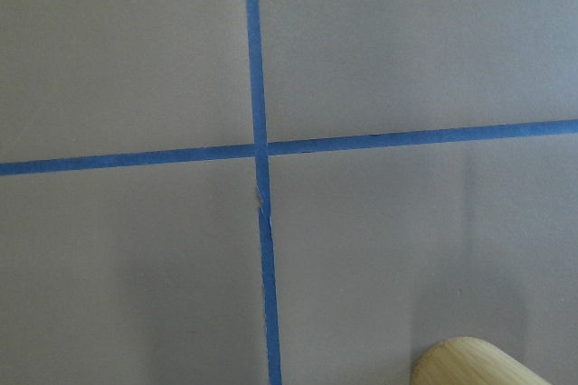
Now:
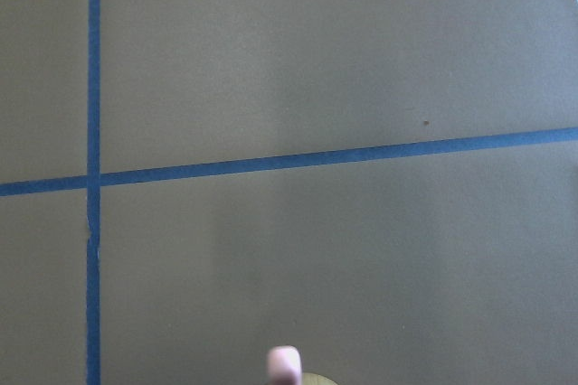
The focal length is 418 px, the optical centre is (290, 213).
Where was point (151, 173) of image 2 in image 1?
[318, 143]
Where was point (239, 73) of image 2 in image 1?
[406, 37]
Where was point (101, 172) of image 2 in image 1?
[269, 141]
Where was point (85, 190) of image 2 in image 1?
[254, 158]
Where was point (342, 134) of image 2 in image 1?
[513, 106]
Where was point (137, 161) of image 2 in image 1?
[304, 130]
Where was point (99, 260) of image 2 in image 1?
[272, 228]
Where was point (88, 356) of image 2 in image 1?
[266, 316]
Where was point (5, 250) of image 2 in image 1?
[181, 217]
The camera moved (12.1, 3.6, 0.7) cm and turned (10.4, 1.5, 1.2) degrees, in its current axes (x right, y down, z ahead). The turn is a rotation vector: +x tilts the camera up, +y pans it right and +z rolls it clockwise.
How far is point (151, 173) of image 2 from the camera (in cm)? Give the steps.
In image 1: (318, 143)
Lens distortion: small
Without the rotation = (318, 143) rotated by (-10.4, -1.5, -1.2) degrees = (306, 219)
Shift in x = 306 − 151 = 155 px
Pixels from centre = 306 − 290 = 16 px
Depth = (focal length × move right − pixels from centre × move ahead) ÷ shift = (418 × 12.1 − 16 × 0.7) ÷ 155 = (5057.8 − 11.2) ÷ 155 = 5046.6 ÷ 155 = 32.6 cm
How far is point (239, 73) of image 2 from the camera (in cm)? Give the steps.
In image 1: (406, 37)
Lens distortion: small
Without the rotation = (406, 37) rotated by (-10.4, -1.5, -1.2) degrees = (385, 120)
Shift in x = 385 − 239 = 146 px
Pixels from centre = 385 − 290 = 95 px
Depth = (focal length × move right − pixels from centre × move ahead) ÷ shift = (418 × 12.1 − 95 × 0.7) ÷ 146 = (5057.8 − 66.5) ÷ 146 = 4991.3 ÷ 146 = 34.2 cm
